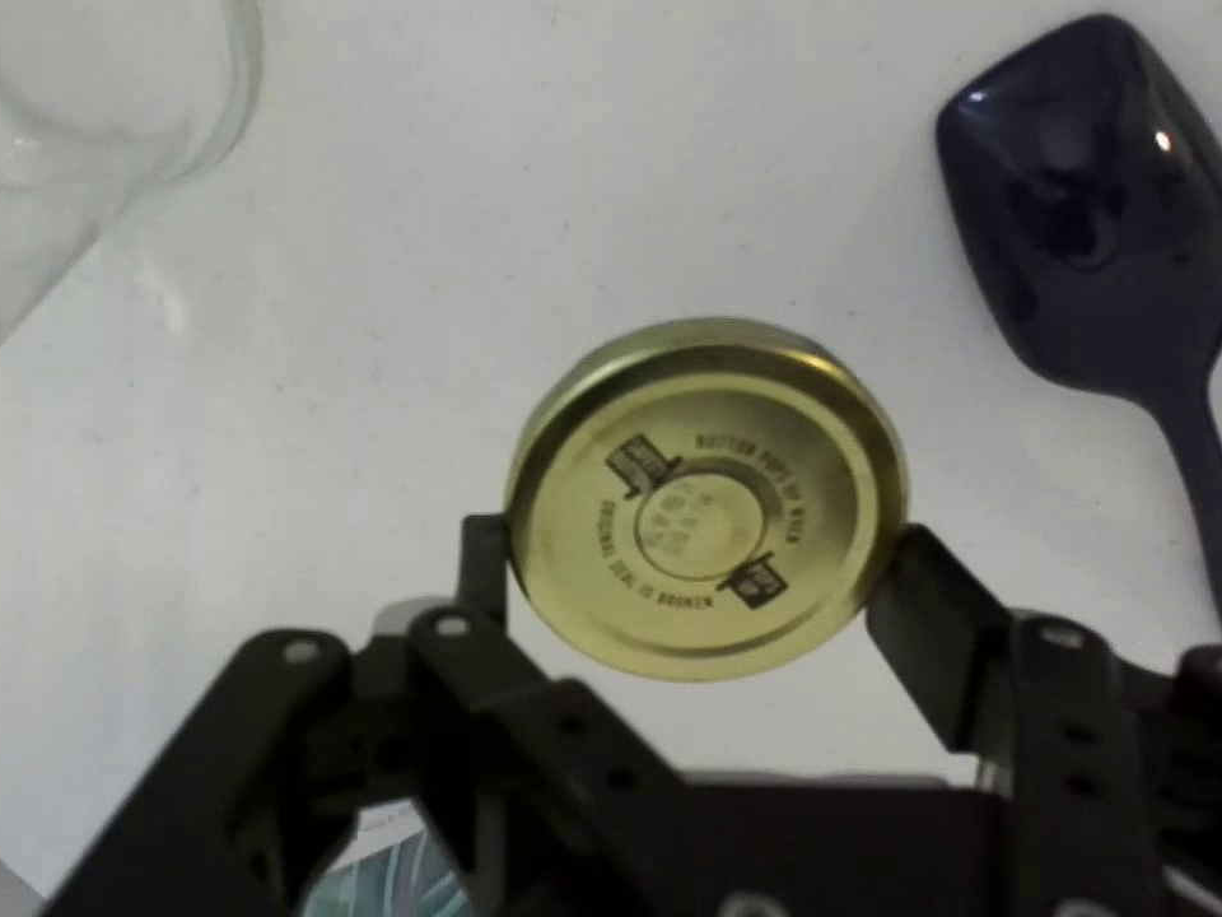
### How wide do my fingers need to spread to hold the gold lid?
approx. 65 mm

